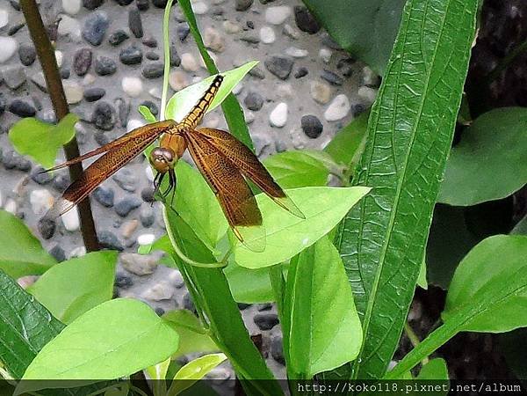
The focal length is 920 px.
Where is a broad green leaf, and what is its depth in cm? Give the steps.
Position in the image: (103, 346)
Edge pixels: (24, 374), (168, 325)
Size in pixels = sqrt((168 - 24)^2 + (374 - 325)^2) = 152 px
Real size ≈ 3.2 cm
Distance = focal length * real size / size in pixels = 920 * 3.2 / 152 = 19.4 cm
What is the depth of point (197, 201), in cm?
22.1
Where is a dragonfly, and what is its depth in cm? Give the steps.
Position in the image: (206, 157)
Edge pixels: (46, 170), (301, 212)
Size in pixels = sqrt((301 - 46)^2 + (212 - 170)^2) = 258 px
Real size ≈ 5.7 cm
Distance = focal length * real size / size in pixels = 920 * 5.7 / 258 = 20.3 cm
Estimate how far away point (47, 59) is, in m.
0.292
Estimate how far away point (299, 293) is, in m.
0.220
